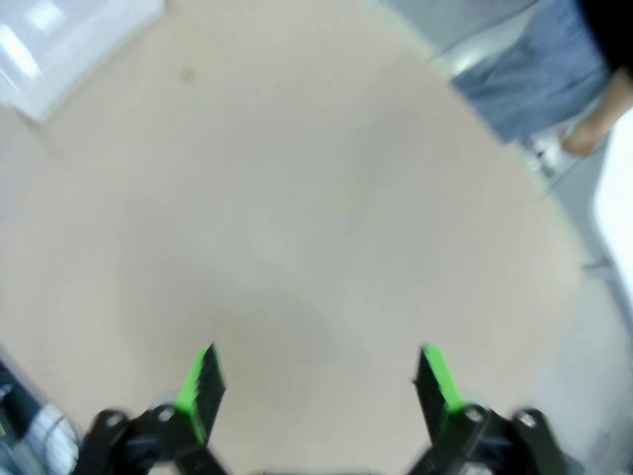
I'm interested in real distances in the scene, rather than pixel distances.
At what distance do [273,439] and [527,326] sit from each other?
1.153 feet

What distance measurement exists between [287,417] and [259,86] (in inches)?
13.21

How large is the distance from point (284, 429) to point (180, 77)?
0.371 metres

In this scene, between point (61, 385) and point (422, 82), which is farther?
point (422, 82)

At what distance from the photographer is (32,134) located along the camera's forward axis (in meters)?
0.273

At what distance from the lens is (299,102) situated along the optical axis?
35.3 cm

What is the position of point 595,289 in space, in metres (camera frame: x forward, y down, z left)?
(1.568, 0.214, -1.535)

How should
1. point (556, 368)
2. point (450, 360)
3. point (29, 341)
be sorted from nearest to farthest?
point (29, 341), point (450, 360), point (556, 368)

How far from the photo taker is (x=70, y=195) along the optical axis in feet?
0.935

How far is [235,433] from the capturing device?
0.315m

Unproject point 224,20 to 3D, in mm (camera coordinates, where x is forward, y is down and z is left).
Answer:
(337, -258, 106)

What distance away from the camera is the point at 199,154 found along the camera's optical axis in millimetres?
322

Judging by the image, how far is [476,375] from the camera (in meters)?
0.393

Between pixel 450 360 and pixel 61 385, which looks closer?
pixel 61 385

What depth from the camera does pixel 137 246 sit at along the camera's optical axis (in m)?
0.302

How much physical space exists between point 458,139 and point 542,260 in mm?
209

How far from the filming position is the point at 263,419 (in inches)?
12.75

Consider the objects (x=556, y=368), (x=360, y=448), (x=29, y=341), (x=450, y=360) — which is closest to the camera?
(x=29, y=341)

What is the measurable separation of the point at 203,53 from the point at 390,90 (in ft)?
0.701

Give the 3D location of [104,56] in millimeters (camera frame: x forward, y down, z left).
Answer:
(298, -208, 230)

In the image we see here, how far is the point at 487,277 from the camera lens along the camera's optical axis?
0.404m

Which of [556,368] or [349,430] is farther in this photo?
[556,368]

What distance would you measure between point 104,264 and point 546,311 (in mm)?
544
